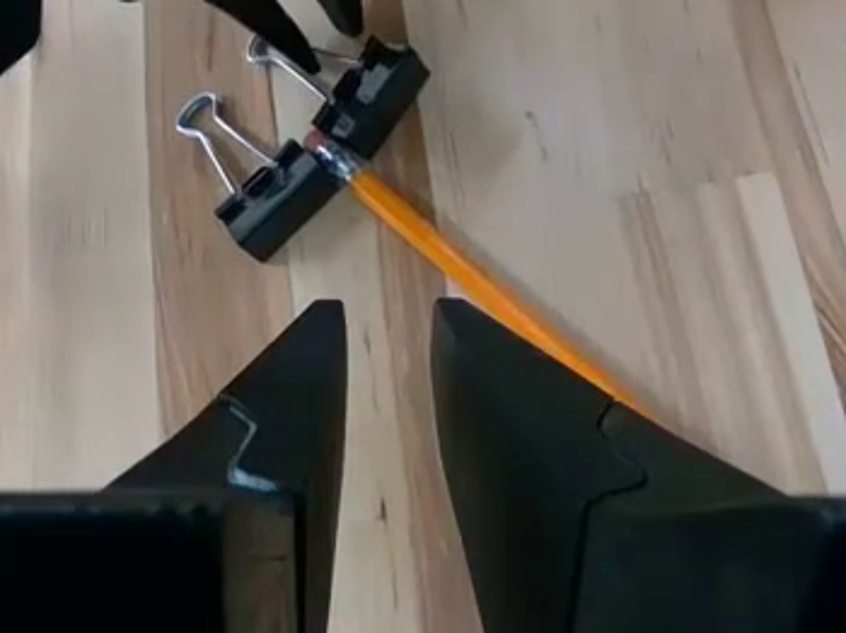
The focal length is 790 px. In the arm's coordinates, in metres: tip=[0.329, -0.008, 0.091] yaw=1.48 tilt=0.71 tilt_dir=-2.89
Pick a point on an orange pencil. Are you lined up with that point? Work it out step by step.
Orange pencil: at (484, 276)
Where the gripper would land if it went straight down: (484, 397)
Gap right in the picture: about 0.002 m
Gap up in the picture: about 0.031 m
Picture right, in the arm's axes = (cos(yaw), sin(yaw)) = (cos(1.48), sin(1.48)) = (0.091, 0.996)
Picture up, in the arm's axes = (-sin(yaw), cos(yaw)) = (-0.996, 0.091)
Move = gap right * picture right + gap up * picture up = 0.002 * (0.091, 0.996) + 0.031 * (-0.996, 0.091) = (-0.031, 0.005) m
New position = tip + move = (0.329, -0.008) + (-0.031, 0.005) = (0.298, -0.003) m
Length of the move = sqrt((-0.031)^2 + 0.005^2) = 0.031 m
Lined up (within 0.02 m)? 0.031 >= 0.02, so no
